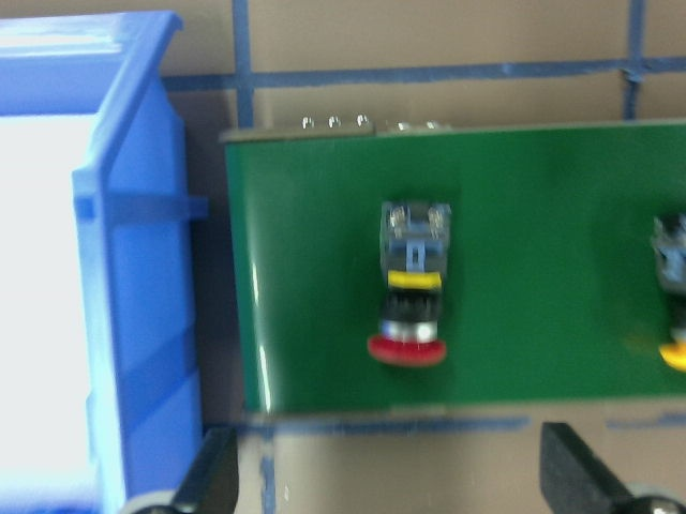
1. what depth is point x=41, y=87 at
10.6 inches.
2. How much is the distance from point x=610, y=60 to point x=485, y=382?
8.5 inches.
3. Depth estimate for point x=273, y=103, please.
12.5 inches.
